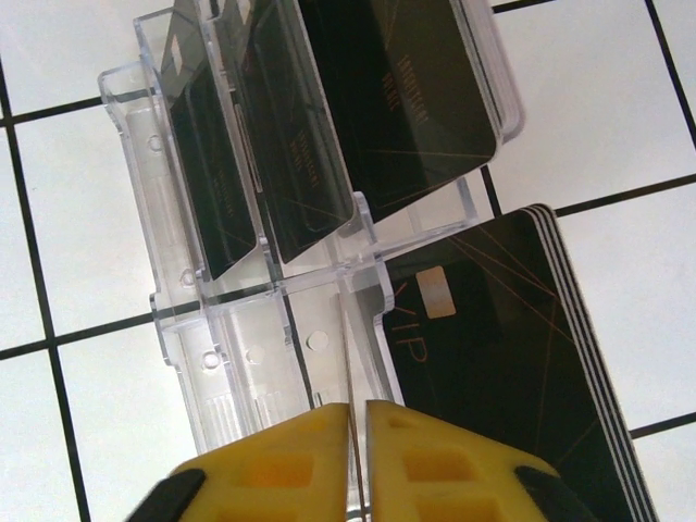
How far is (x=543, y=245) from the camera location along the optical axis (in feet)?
0.247

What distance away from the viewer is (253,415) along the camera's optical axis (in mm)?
180

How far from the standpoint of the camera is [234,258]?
13.1 centimetres

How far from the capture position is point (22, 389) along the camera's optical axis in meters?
0.179

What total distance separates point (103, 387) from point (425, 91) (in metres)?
0.174

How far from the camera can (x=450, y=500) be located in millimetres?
57

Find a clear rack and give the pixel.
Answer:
[256, 370]

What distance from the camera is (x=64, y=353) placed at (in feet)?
0.594

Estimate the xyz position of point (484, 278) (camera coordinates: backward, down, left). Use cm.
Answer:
(-8.5, 0.3, -2.7)

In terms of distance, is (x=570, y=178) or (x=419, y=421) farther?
(x=570, y=178)

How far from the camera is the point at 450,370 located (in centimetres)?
9.6

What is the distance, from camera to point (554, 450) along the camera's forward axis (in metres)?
0.079

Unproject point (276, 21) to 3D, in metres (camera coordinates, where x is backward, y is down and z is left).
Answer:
(-0.111, -0.063, 0.018)

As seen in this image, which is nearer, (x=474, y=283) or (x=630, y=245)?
(x=474, y=283)

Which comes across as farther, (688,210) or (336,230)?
(688,210)

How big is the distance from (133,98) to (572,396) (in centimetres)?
20.5

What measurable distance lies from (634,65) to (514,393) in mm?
196

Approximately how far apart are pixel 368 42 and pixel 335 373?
12.8cm
